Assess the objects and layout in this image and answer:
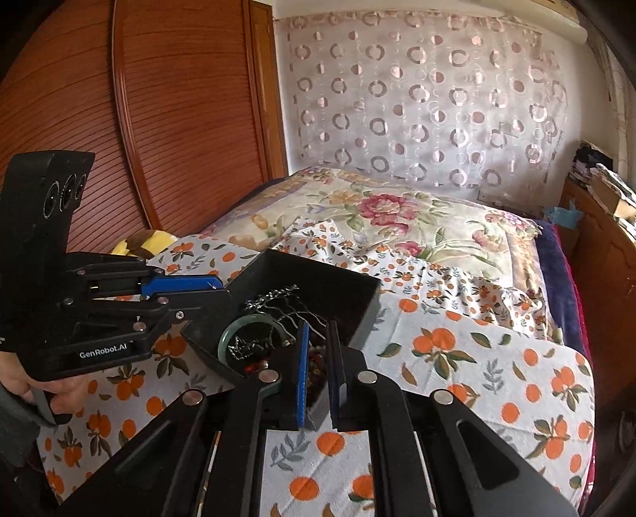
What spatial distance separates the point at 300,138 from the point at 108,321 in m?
2.31

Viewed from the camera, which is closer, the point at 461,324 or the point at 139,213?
the point at 461,324

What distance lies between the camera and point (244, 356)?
8.49 inches

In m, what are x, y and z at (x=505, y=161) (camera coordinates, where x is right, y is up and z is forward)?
(1.408, 0.795, 1.294)

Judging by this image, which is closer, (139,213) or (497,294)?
(497,294)

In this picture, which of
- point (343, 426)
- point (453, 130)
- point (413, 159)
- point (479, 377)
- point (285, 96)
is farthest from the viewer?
point (285, 96)

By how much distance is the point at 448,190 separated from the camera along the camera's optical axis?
66.76 inches

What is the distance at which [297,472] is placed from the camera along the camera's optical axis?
0.440 feet

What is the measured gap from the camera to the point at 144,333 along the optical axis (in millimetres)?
94

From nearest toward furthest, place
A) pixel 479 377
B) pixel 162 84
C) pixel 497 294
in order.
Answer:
pixel 479 377 < pixel 497 294 < pixel 162 84

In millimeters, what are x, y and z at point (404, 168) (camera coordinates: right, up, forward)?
(710, 811, 1781)

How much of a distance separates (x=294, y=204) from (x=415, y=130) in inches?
49.35

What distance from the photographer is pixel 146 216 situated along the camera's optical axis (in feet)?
2.46

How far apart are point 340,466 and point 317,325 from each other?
131 millimetres

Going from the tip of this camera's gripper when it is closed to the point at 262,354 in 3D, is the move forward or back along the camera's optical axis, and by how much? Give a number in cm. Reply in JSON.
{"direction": "forward", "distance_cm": 8.5}

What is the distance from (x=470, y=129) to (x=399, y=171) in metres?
0.71

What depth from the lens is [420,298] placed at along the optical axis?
599 mm

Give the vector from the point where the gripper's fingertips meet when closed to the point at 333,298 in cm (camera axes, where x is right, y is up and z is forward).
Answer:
(1.5, 0.8, 10.4)

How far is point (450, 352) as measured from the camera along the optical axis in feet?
0.66

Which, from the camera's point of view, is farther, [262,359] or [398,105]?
[398,105]

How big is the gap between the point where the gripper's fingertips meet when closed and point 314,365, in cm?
6.4

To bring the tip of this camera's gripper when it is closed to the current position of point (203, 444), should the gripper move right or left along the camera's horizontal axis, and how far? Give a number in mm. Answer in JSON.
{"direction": "left", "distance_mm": 35}

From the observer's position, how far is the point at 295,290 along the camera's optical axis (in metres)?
0.26

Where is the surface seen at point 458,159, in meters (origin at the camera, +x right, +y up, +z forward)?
(1.080, 0.830, 1.508)

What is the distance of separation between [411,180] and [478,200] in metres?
0.59

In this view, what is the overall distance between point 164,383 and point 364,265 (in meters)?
0.61

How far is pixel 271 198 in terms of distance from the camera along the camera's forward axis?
3.481 feet
